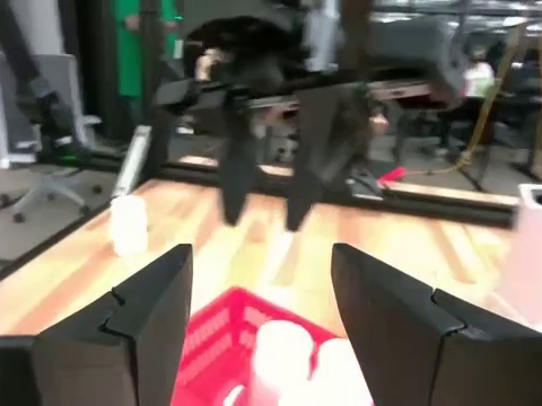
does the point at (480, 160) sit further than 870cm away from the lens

No.

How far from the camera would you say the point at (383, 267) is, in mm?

90mm.

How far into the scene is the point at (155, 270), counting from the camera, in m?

0.083m.

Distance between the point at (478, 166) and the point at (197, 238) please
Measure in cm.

367.8cm.

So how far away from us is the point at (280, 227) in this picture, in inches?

22.9in.

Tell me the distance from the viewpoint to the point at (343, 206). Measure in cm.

68.0cm.

